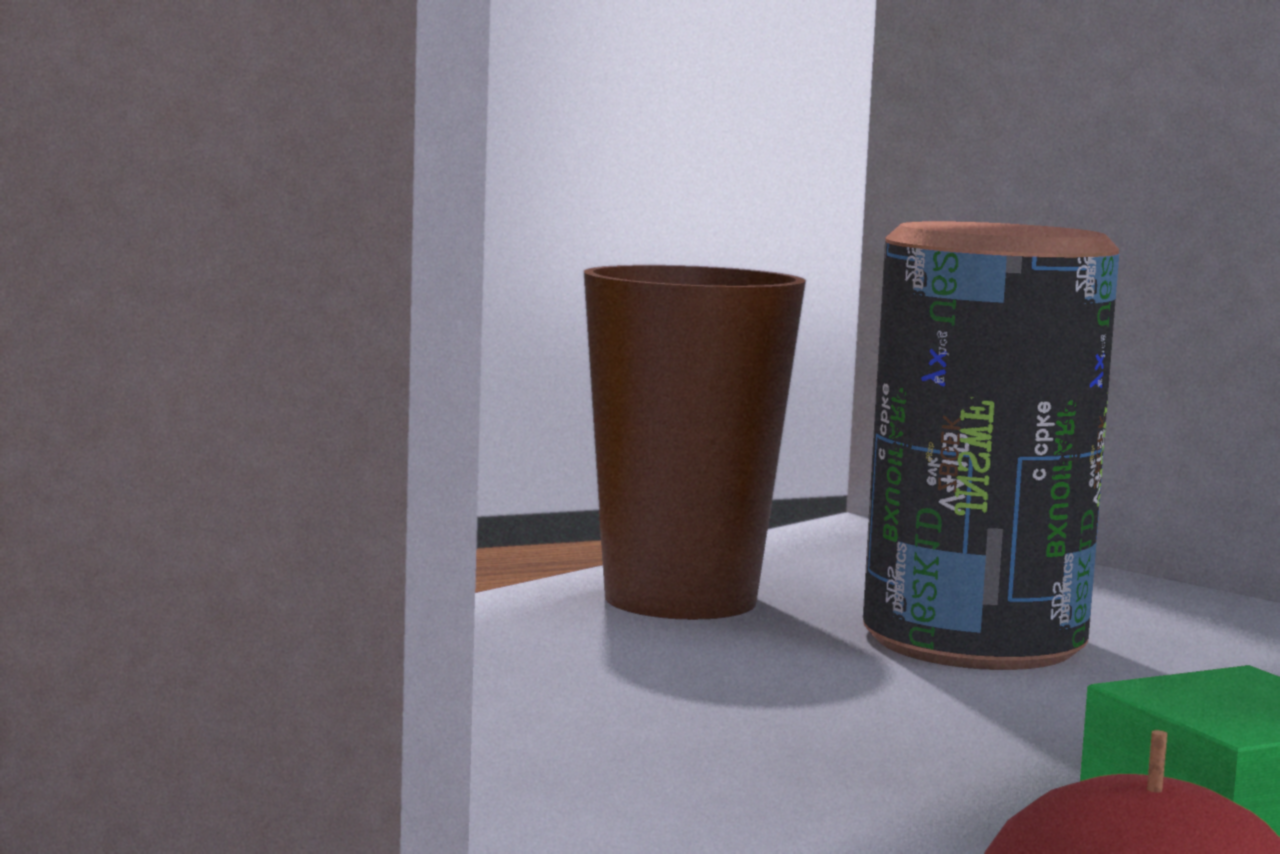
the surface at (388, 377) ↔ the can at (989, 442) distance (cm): 29
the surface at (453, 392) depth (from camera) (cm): 29
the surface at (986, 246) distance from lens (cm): 54
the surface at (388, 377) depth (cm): 29
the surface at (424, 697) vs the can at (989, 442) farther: can at (989, 442)
